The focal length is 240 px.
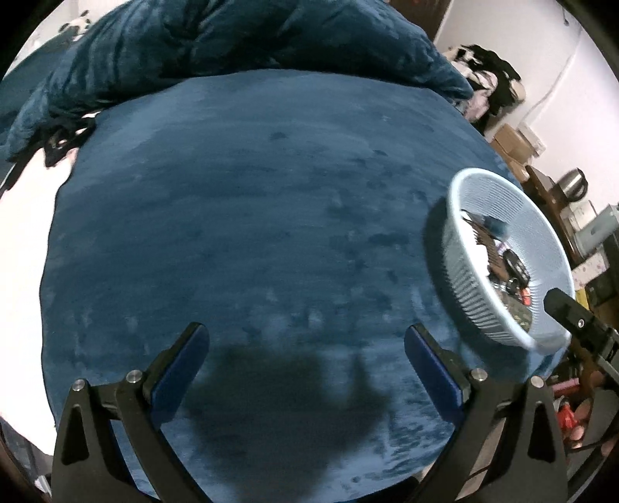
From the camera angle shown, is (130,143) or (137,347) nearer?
(137,347)

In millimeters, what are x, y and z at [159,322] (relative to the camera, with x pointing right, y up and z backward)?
(-141, -61, -189)

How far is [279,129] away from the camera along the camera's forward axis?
34.9 cm

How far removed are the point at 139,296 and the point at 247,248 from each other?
0.417 feet

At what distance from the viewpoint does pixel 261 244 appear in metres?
0.243

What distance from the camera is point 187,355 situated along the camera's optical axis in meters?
0.084

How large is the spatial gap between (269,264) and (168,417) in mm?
180

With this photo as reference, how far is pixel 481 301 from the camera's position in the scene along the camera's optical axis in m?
0.175

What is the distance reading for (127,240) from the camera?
0.733ft

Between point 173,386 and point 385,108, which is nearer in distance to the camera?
point 173,386

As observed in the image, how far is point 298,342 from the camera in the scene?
0.652 feet

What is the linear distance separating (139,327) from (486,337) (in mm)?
377

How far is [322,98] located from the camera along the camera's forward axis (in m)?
0.432

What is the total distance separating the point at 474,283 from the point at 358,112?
408 mm

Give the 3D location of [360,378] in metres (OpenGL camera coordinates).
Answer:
(0.046, -0.105, -0.187)

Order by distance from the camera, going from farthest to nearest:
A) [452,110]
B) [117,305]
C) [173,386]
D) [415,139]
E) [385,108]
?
[452,110] → [385,108] → [415,139] → [117,305] → [173,386]

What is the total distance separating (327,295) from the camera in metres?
0.224

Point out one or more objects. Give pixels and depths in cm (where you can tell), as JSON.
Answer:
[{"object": "basket", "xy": [460, 263], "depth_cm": 19.9}, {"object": "bunched dark blue quilt", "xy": [240, 39]}]
